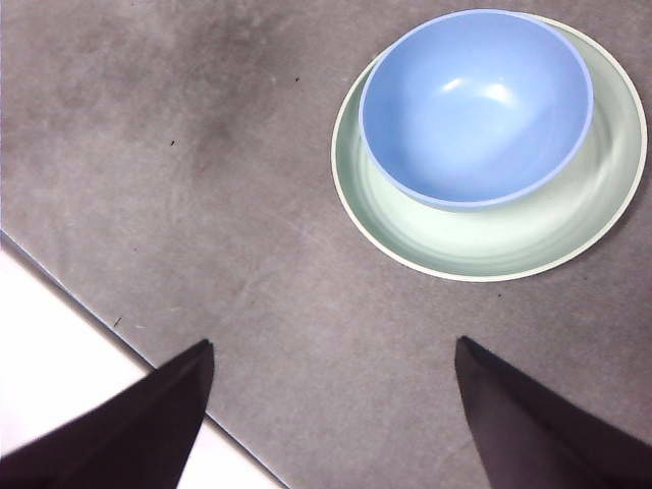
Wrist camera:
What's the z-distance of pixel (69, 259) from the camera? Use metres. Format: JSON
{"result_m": 0.394}
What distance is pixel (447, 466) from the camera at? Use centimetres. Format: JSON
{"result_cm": 27.9}
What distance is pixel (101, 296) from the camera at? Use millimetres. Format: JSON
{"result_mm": 375}
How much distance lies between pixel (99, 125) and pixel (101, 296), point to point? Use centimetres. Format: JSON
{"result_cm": 16.6}
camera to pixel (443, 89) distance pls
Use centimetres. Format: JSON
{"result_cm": 34.7}
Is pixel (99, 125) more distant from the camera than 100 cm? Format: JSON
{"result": false}
